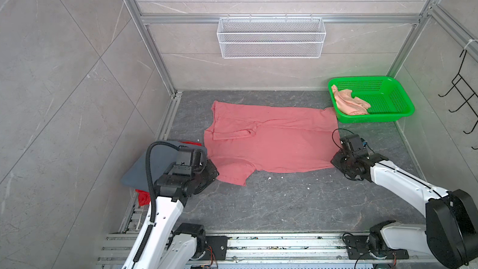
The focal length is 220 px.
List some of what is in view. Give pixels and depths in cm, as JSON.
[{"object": "green plastic laundry basket", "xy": [355, 100], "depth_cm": 113.3}]
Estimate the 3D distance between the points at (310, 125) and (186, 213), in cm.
65.1
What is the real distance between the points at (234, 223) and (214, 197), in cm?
12.6
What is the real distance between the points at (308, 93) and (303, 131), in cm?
25.4
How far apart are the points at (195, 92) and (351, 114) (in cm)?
81.8
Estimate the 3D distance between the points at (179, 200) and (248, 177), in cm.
42.0
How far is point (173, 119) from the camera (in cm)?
111.3
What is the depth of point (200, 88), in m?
1.262
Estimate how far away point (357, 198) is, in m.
0.861
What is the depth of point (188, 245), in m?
0.606
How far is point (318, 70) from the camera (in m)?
1.156
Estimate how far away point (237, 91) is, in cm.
123.0
